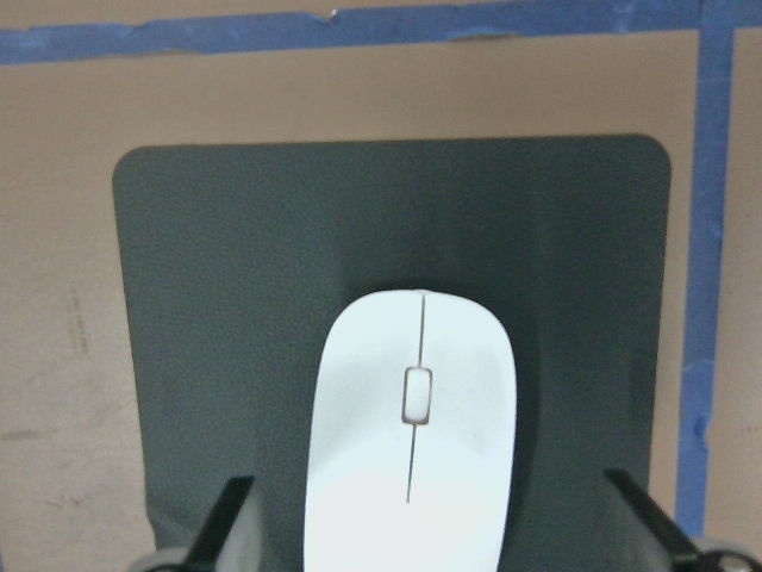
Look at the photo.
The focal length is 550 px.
Question: How far are the fingers' ends from the mouse? Tell me briefly.
Answer: I estimate 18 millimetres.

